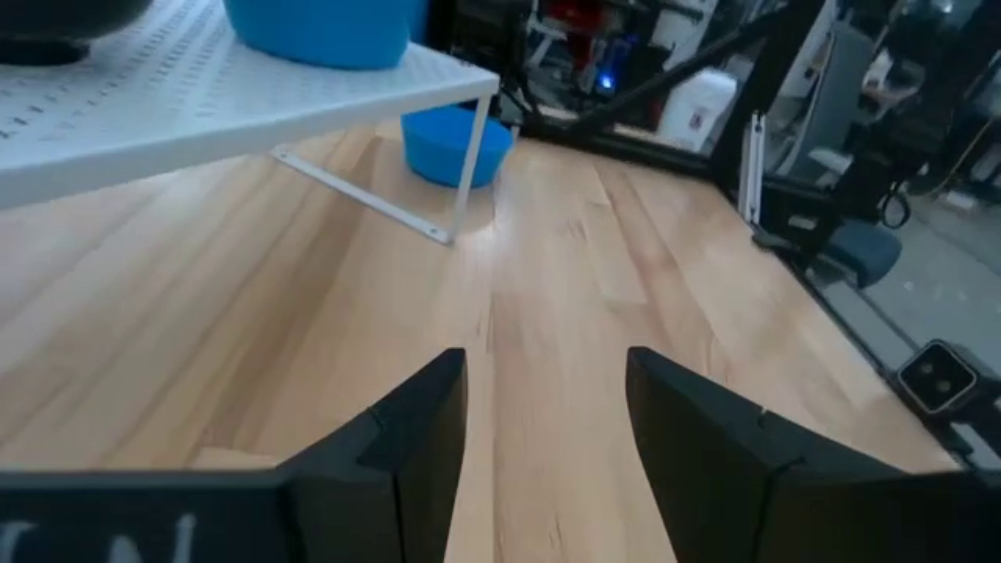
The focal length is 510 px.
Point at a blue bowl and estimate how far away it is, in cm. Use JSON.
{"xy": [341, 33], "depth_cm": 27.1}
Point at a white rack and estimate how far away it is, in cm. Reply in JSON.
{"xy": [179, 100], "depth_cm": 19.3}
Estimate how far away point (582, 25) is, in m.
3.185
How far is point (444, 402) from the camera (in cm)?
8.0
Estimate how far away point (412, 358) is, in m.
0.304
